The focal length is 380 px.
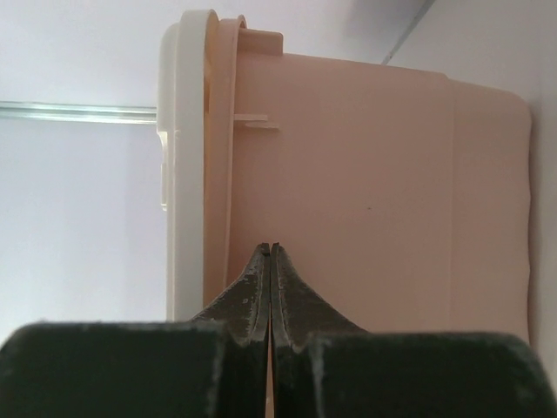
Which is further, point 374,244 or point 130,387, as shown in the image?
point 374,244

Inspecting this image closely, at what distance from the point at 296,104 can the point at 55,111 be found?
80.8 centimetres

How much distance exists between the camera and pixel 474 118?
6.37 inches

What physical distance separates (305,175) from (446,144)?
0.205ft

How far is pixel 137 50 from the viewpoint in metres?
0.490

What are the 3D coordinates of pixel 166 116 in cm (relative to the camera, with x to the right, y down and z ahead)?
(-4.2, -3.5, 14.0)

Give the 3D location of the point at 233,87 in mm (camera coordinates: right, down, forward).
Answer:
(-17, -46, 142)

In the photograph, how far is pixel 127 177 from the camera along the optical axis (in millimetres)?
803

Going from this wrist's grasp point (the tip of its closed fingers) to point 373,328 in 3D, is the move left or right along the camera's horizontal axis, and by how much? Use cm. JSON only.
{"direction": "right", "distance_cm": 4.1}

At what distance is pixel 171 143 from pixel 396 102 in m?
0.093

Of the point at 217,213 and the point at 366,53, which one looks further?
the point at 366,53

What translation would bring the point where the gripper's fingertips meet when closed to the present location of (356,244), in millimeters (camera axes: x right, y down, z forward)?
(34, -3, 0)

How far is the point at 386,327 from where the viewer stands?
14.9cm

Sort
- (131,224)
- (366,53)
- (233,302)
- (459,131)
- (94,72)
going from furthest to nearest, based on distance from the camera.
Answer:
(131,224) → (94,72) → (366,53) → (459,131) → (233,302)

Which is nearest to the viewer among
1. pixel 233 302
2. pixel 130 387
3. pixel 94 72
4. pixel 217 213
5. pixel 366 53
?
pixel 130 387

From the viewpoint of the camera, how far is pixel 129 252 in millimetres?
803

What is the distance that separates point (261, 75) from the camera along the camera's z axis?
5.90 inches

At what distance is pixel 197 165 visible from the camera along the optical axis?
13.4cm

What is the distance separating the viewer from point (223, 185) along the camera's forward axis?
0.140 m

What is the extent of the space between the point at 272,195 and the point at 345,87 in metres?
0.054

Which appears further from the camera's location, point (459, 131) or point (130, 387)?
point (459, 131)

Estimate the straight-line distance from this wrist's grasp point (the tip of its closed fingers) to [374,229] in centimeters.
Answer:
4.3

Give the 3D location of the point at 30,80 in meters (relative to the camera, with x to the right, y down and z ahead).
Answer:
(-0.424, -0.219, 0.630)

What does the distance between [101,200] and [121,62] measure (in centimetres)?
36.8

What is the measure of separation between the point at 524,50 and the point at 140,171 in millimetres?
749

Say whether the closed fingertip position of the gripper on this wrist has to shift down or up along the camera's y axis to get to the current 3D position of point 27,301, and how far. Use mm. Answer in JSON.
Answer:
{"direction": "down", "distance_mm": 184}

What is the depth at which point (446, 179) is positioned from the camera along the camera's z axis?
0.158m
